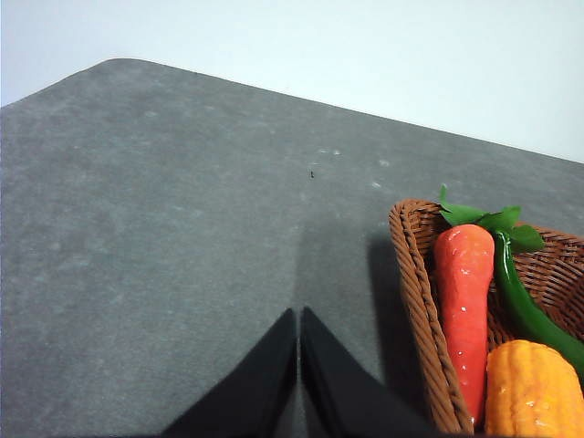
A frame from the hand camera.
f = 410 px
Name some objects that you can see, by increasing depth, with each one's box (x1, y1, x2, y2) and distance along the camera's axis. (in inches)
red carrot: [434, 224, 495, 425], 11.2 in
brown wicker basket: [389, 199, 584, 433], 13.7 in

